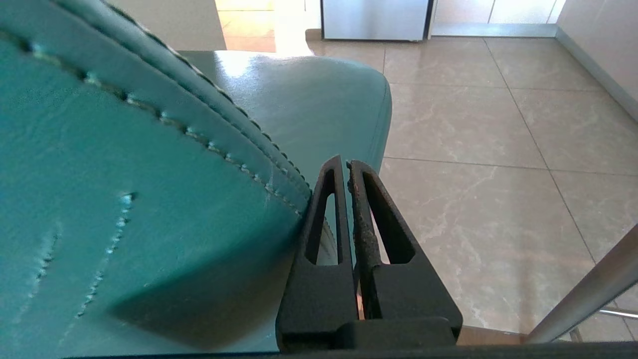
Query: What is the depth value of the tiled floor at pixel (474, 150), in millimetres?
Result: 1231 millimetres
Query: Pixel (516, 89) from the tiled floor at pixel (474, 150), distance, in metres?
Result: 0.570 metres
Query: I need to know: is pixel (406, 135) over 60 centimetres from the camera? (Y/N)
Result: Y
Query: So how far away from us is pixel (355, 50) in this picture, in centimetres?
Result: 198.8 centimetres
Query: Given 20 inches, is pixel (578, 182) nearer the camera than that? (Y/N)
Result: N
